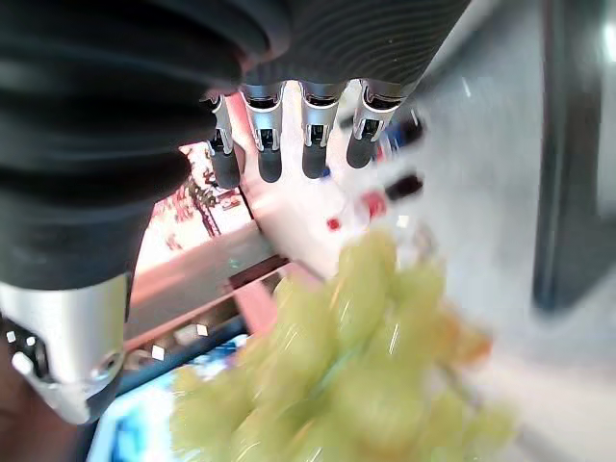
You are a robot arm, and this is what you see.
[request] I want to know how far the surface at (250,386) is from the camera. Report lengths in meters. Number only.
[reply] 0.132
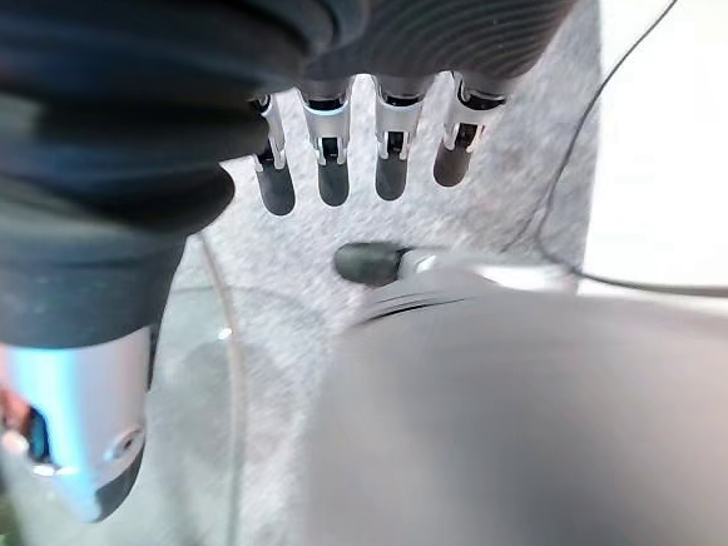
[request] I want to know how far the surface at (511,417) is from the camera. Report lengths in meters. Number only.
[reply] 0.126
